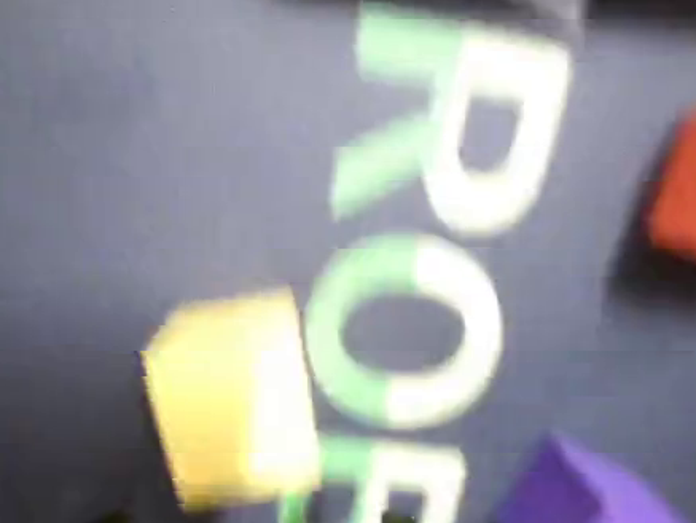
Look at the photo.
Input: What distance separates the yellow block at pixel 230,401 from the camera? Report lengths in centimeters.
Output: 8.9 cm or so.
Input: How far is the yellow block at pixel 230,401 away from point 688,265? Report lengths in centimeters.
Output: approx 9.9 cm
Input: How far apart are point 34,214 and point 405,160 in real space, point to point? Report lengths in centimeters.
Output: It's about 7.4 cm.
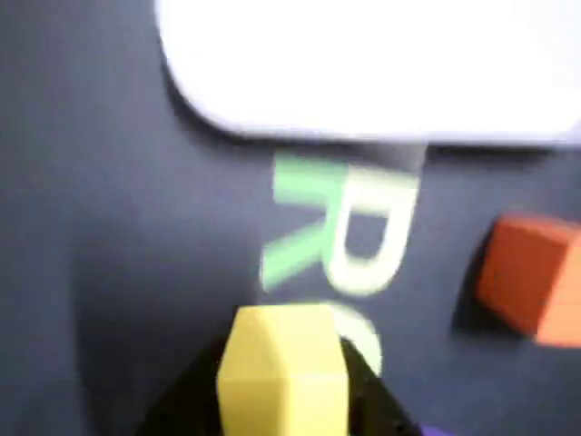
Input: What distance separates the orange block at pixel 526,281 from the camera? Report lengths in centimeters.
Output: 8.6 cm or so.
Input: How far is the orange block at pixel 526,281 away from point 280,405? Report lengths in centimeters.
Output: approx 7.3 cm
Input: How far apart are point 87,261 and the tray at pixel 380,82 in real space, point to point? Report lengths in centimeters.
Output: It's about 9.7 cm.
